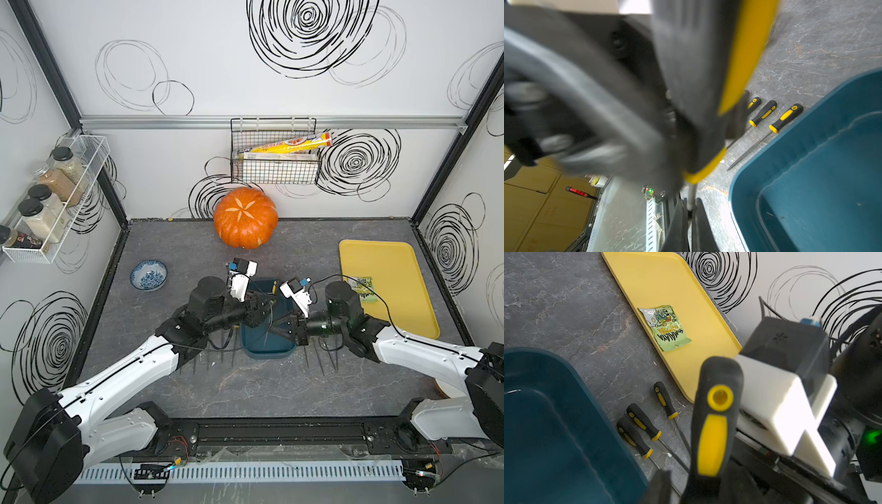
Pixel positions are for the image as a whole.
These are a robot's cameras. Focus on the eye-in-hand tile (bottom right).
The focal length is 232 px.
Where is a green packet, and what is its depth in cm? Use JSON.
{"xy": [667, 327], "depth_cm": 49.2}
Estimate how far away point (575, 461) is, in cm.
27.1
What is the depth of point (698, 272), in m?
0.795
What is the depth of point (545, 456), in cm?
25.5
